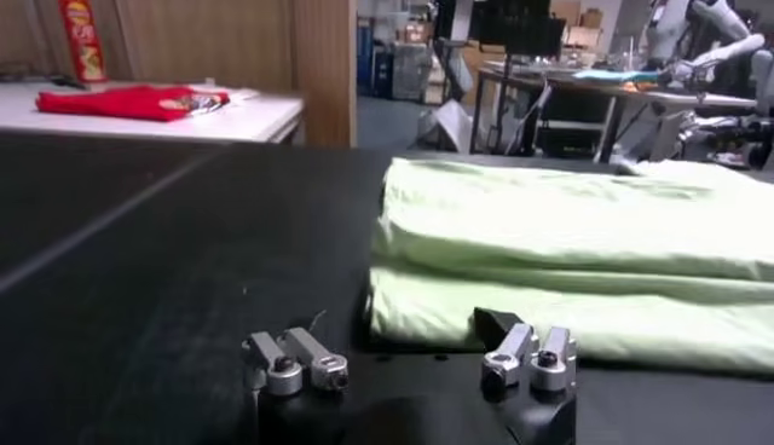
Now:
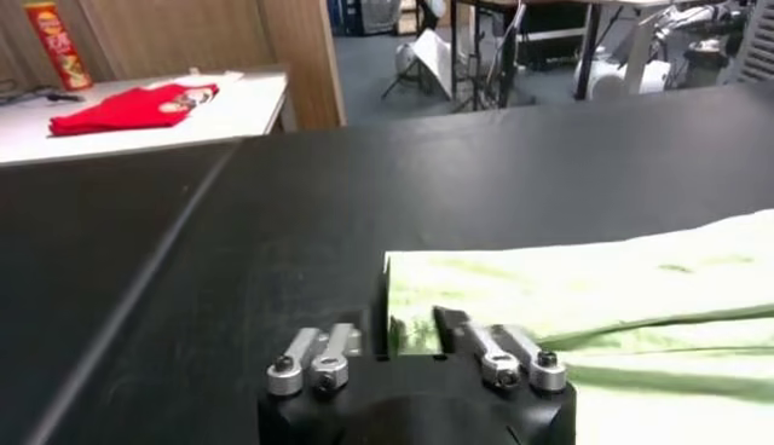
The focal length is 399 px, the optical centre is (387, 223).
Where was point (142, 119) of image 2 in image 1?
[138, 110]
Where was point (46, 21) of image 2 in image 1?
[75, 11]
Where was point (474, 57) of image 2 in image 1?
[496, 129]
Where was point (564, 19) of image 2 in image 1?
[584, 114]
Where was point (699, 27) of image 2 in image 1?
[727, 130]
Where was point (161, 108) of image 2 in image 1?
[161, 103]
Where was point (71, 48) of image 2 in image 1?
[94, 41]
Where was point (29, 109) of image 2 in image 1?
[31, 88]
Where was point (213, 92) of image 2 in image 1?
[222, 100]
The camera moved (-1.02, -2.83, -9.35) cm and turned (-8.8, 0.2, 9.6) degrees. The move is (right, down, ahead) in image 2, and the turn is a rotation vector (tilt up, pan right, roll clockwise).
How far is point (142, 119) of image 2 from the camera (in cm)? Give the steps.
Same point in image 1: (138, 110)
Lens distortion: small
Without the rotation = (138, 110) rotated by (8.8, -0.2, -9.6) degrees = (102, 87)
Disparity in x = 102 − 142 = -40 px
Pixels from centre = 102 − 387 = -285 px
Depth = (focal length × move right − pixels from centre × move ahead) / disparity = (399 × (-1.02) − (-285) × (-9.35)) / (-40) = (-406.98 − 2664.75) / (-40) = -3071.73 / (-40) = 76.8 cm
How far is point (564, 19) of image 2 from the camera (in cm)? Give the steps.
Same point in image 1: (584, 114)
Lens distortion: small
Without the rotation = (584, 114) rotated by (8.8, -0.2, -9.6) degrees = (567, 11)
Disparity in y = 11 − 19 = -8 px, too small to triangulate
Depth by eye ≈ 361.7 cm
